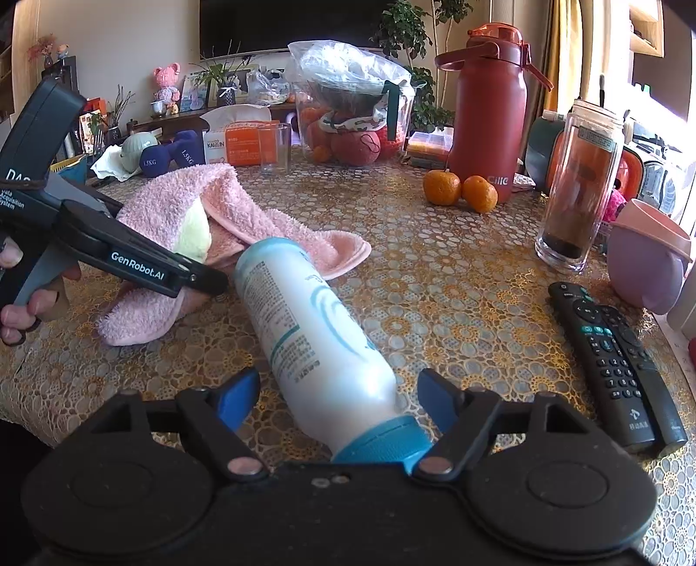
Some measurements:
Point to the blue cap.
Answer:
<384, 443>
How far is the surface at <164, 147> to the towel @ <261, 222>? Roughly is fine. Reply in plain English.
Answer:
Around 44 centimeters.
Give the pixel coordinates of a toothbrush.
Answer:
I can't see the toothbrush here.
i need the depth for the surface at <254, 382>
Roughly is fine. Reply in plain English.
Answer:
Roughly 12 centimeters from the viewpoint.
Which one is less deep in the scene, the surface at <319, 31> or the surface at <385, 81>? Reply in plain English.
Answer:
The surface at <385, 81> is nearer.
